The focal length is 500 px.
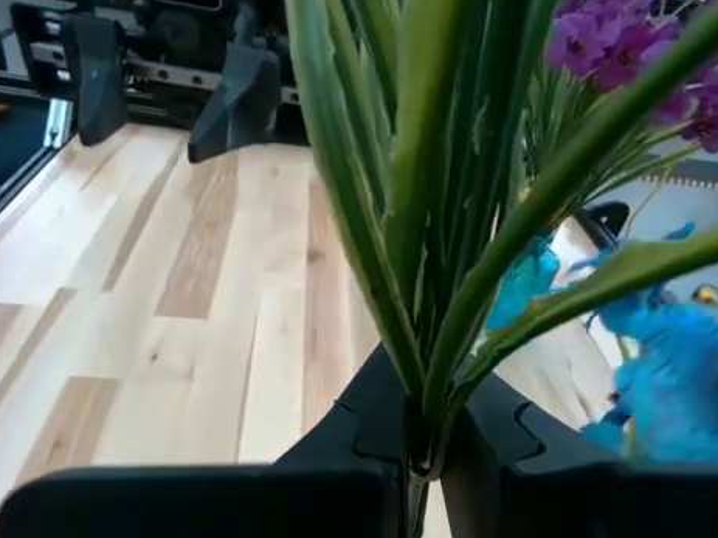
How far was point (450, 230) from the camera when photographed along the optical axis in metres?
0.080

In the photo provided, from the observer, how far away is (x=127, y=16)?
287mm

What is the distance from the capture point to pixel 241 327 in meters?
0.454

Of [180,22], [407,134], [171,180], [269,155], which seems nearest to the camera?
[407,134]

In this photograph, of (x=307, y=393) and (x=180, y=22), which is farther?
(x=307, y=393)

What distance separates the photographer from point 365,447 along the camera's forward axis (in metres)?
0.060

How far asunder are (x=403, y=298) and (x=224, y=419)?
0.330 metres

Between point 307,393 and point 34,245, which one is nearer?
point 307,393

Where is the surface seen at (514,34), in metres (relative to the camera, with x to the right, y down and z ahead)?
(0.022, -0.033, 0.071)

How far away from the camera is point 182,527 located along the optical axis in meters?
0.035

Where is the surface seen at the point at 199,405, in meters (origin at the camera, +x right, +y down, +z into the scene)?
(-0.121, 0.104, 0.381)

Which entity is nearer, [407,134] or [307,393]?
[407,134]

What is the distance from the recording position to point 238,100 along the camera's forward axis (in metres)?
0.268

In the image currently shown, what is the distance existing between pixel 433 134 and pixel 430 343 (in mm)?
33

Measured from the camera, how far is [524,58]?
7.3 cm

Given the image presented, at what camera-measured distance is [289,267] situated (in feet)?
1.759

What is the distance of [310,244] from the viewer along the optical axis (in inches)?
22.76

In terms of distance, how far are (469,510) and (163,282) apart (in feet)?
1.512

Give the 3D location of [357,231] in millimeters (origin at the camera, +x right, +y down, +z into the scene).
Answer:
(0, -6, 79)

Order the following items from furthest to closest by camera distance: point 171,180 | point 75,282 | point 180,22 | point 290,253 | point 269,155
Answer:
1. point 269,155
2. point 171,180
3. point 290,253
4. point 75,282
5. point 180,22

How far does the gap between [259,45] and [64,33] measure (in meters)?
0.109

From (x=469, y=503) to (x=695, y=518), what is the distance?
0.134 feet

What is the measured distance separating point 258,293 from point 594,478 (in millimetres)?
472
